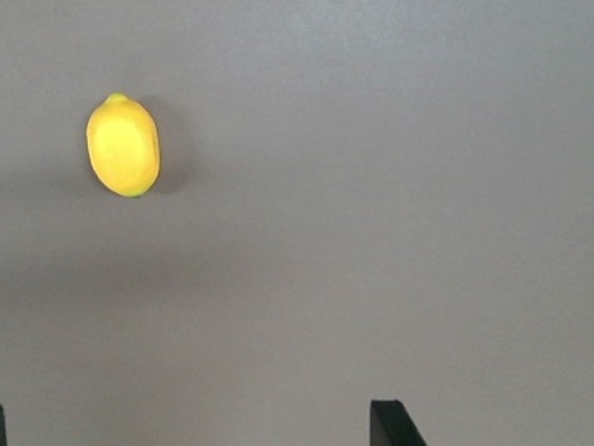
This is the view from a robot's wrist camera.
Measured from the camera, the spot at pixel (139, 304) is 23.6 in away.
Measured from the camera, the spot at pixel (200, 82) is 21.8 in away.
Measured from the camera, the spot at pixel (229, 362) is 24.4 in away.
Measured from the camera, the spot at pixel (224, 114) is 22.1 in away.
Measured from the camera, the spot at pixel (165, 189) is 22.6 in away.
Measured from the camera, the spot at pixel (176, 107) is 21.9 in away.
